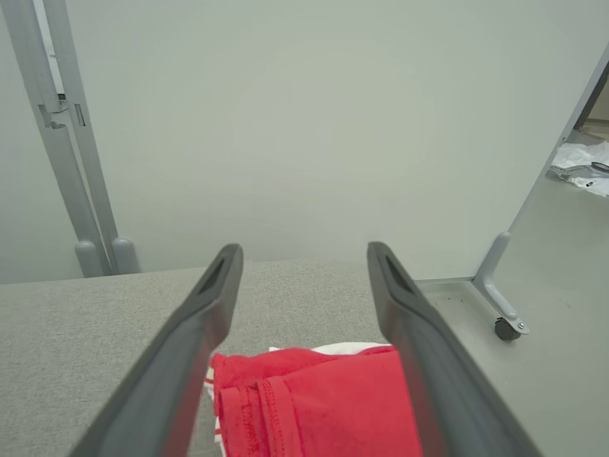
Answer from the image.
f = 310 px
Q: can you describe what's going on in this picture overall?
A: two grey gripper fingers reach in from the bottom of the frame, over some folded cloth resting on a speckled grey surface. behind that are pale partition panels with metal frames, and a smooth floor shows on the right. some crumpled, whitish plastic-looking stuff sits at the far right edge.
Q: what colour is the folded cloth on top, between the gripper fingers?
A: bright red
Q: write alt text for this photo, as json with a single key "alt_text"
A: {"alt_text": "gripper fingers above folded cloth on a grey surface, with pale partition panels behind"}
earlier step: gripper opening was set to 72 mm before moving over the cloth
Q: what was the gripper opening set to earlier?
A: 72 mm
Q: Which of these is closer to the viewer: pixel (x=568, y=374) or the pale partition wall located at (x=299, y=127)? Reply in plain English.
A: Pretty sure it's the pale partition wall located at (x=299, y=127).
